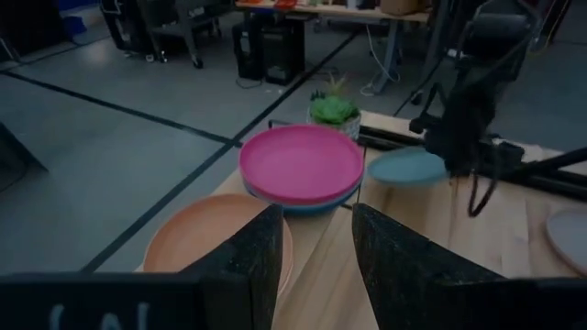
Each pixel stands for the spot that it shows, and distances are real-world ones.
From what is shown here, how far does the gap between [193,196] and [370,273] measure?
2.052 metres

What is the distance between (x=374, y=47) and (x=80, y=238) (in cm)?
383.5

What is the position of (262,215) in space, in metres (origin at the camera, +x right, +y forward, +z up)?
(-0.010, 0.093, -0.015)

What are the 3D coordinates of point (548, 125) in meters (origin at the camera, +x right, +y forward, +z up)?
(2.094, 2.437, 0.356)

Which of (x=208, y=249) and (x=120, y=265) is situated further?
(x=120, y=265)

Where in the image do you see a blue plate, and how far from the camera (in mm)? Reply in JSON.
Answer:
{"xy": [307, 209], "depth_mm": 411}

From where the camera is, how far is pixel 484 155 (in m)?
0.480

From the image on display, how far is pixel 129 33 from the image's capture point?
3820mm

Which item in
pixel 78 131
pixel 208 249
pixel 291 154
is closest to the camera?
pixel 208 249

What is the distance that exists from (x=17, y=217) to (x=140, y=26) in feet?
9.328

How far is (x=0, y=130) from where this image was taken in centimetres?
204.0

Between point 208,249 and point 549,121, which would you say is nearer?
point 208,249

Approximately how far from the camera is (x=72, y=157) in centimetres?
240.5

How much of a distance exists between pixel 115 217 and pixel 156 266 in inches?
71.47

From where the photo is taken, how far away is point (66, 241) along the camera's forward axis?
5.751 feet

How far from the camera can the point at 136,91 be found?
130.79 inches

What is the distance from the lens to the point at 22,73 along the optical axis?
12.677 feet

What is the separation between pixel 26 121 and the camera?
289.0 centimetres
